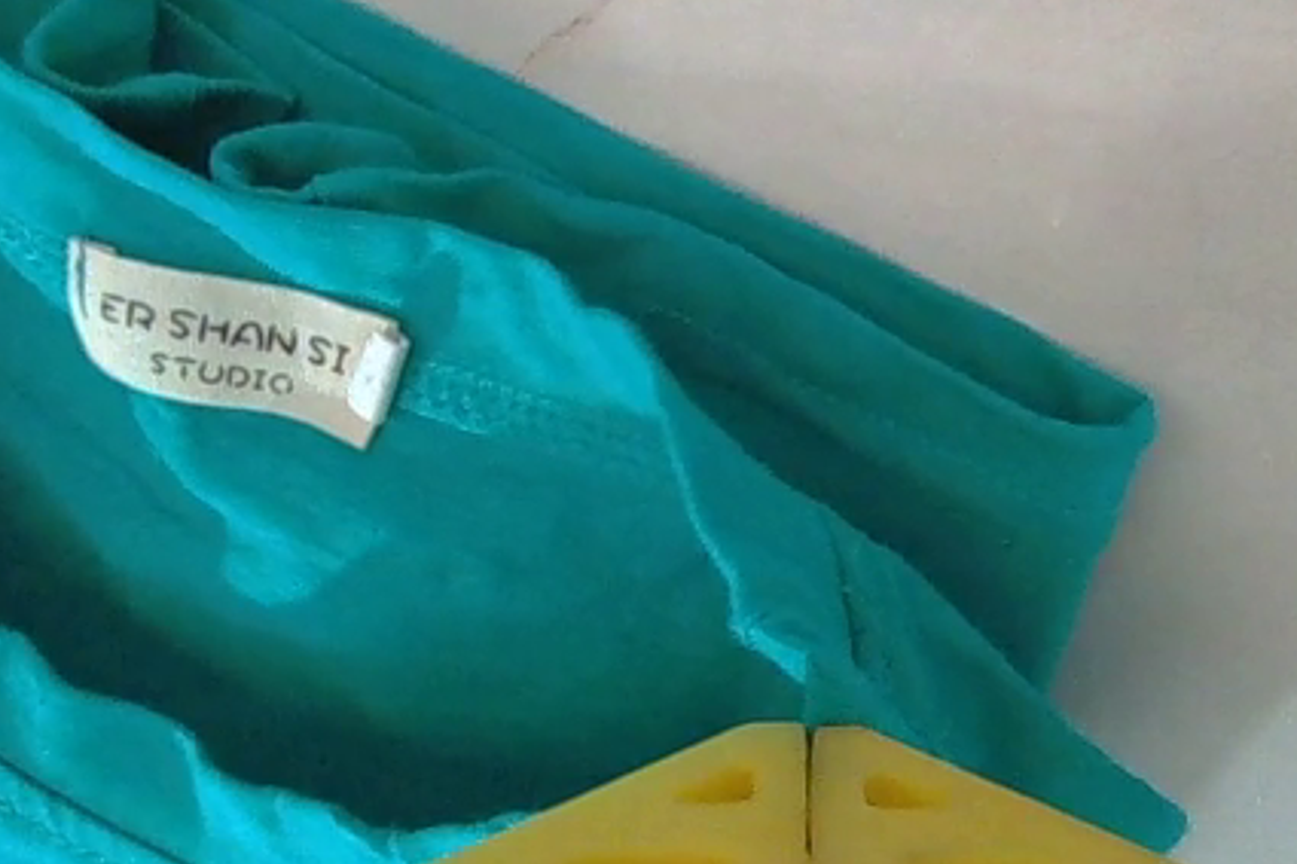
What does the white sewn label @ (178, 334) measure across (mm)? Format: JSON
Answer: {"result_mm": 15}
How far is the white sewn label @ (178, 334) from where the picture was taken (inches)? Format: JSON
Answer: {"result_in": 5.5}
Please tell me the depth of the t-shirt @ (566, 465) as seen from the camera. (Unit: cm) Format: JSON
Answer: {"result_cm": 14.1}
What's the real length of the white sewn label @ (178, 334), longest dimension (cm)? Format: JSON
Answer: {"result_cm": 3.9}
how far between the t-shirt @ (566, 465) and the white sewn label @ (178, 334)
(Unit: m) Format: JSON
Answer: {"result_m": 0.048}
